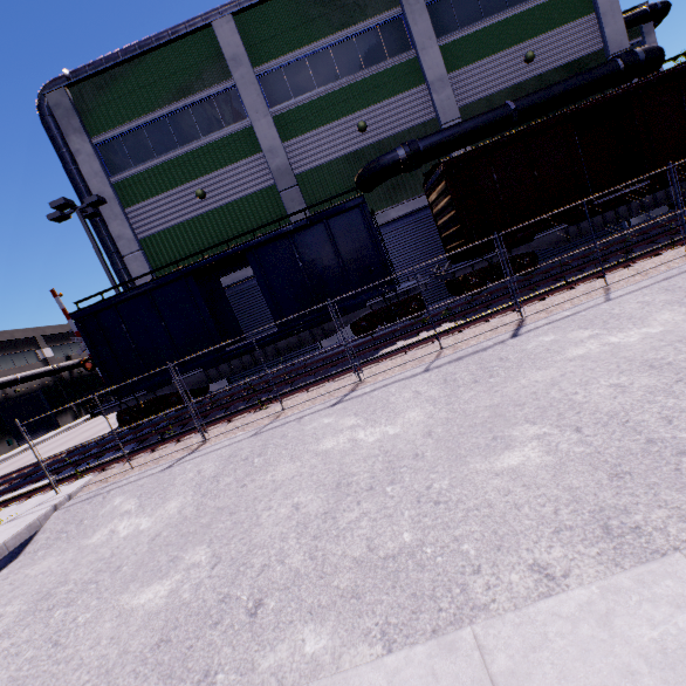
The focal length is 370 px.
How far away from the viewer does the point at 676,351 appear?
522 centimetres

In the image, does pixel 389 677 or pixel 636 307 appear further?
pixel 636 307

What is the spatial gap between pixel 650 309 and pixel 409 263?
40.8 feet

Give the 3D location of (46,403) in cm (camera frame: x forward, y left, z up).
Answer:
(3928, 3058, -631)

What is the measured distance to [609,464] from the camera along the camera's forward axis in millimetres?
3585

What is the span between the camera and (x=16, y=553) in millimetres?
7783

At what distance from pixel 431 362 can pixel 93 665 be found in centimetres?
718

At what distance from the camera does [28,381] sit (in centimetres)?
3691

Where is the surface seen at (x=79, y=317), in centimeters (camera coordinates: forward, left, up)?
(1348, 928, 86)

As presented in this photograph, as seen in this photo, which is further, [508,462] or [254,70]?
[254,70]

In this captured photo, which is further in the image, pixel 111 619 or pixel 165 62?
pixel 165 62

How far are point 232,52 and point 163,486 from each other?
59.8 ft

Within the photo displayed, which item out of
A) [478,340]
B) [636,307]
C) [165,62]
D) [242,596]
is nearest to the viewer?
[242,596]

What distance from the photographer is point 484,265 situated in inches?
526

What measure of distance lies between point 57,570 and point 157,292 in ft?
30.3

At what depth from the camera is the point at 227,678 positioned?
2947 millimetres

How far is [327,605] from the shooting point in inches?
128

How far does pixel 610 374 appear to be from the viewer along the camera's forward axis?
535 cm

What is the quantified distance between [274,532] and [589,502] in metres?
3.59

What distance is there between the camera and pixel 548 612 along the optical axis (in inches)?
78.2

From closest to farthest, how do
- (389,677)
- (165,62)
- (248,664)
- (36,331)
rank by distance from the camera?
(389,677) → (248,664) → (165,62) → (36,331)

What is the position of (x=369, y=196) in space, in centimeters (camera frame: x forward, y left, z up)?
(1788, -126, 689)

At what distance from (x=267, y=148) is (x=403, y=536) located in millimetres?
17914
